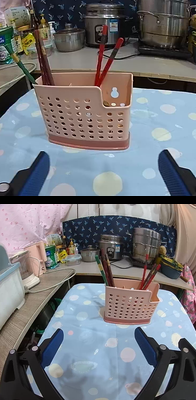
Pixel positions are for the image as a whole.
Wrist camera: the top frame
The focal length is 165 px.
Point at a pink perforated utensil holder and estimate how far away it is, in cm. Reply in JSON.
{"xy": [88, 114], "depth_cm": 29.9}
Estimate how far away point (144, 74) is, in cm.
59.6
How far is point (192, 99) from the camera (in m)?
0.488
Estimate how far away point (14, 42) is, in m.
0.762
